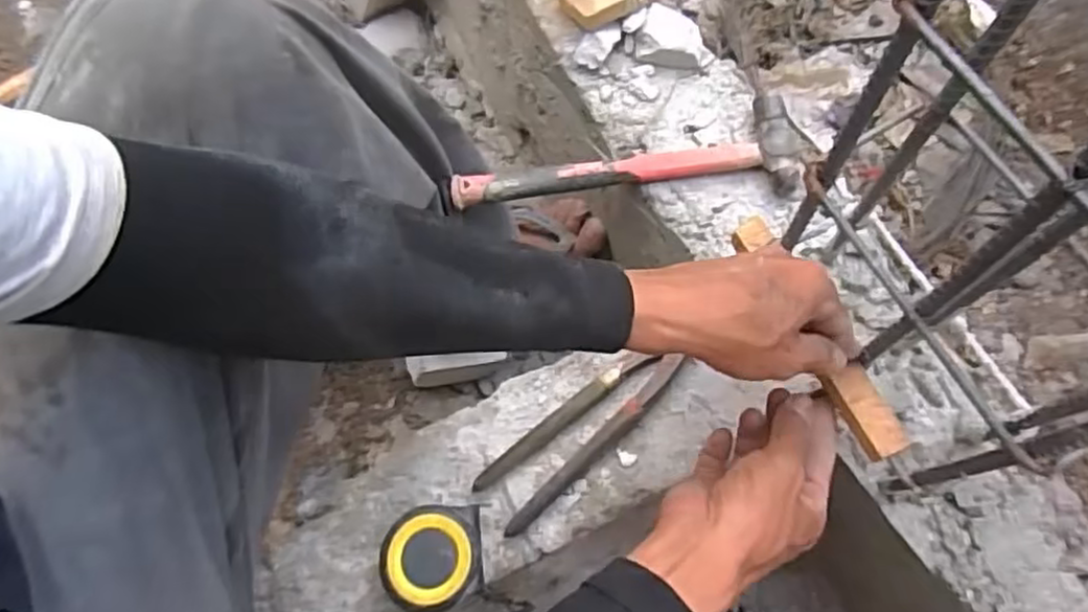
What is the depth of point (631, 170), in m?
0.66
